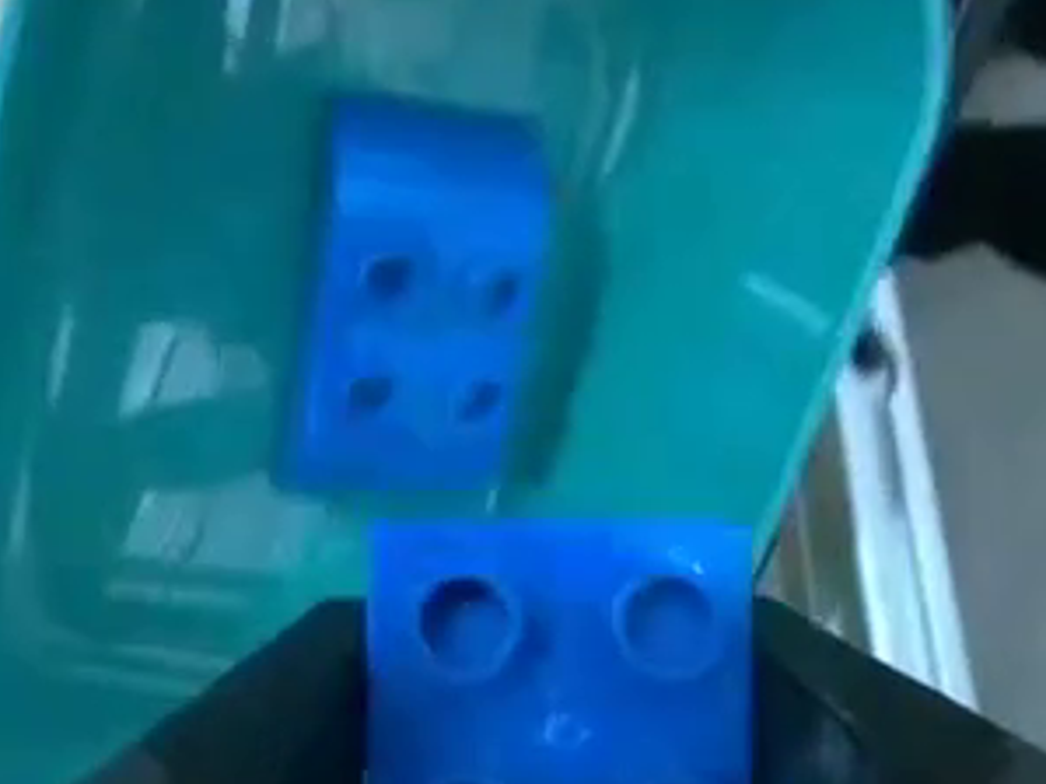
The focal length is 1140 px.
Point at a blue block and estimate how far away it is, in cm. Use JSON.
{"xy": [561, 722], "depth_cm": 9.0}
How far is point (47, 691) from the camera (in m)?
0.181
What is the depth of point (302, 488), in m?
0.186
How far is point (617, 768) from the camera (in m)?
0.089
